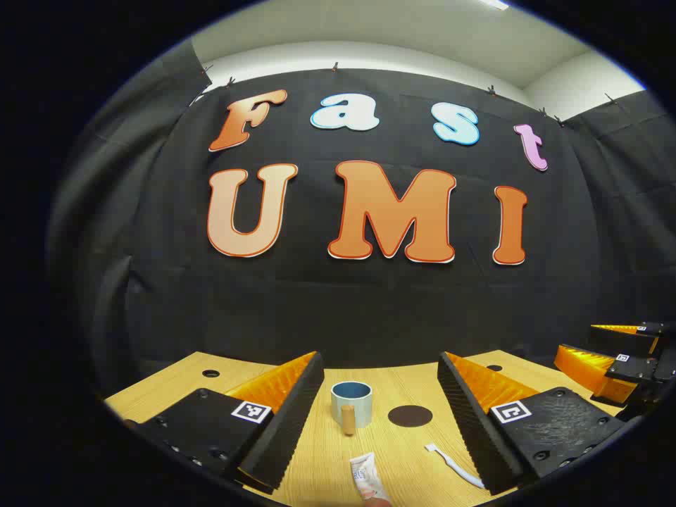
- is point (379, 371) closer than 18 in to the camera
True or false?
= false
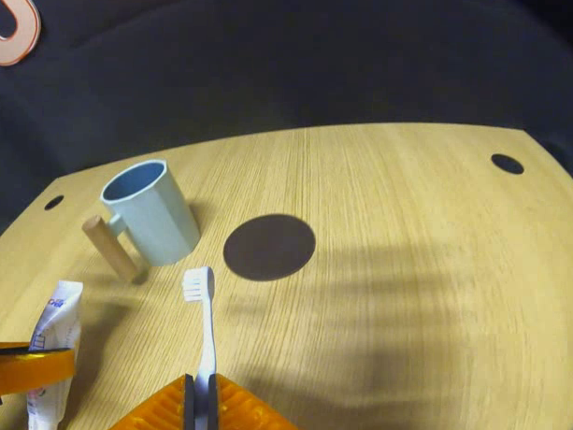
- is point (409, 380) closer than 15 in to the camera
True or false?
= true
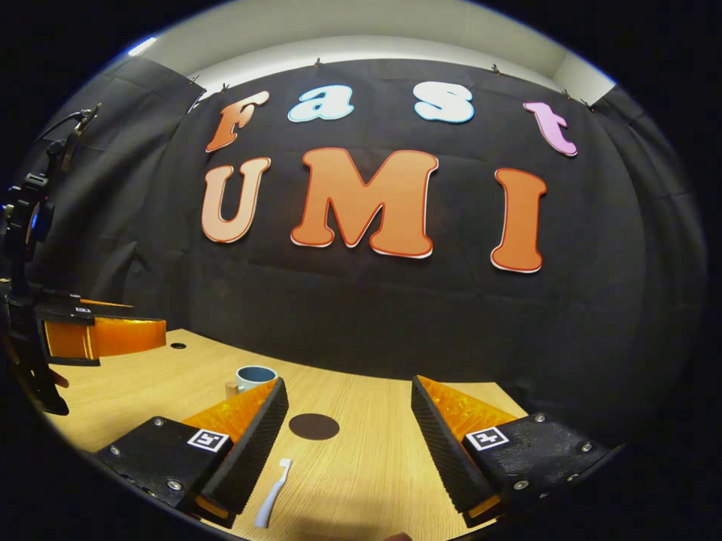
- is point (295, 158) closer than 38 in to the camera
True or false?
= true
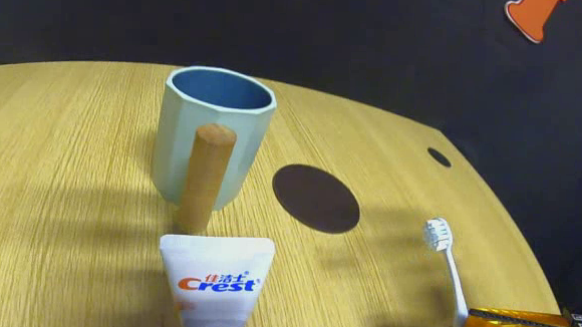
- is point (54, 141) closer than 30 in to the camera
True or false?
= true
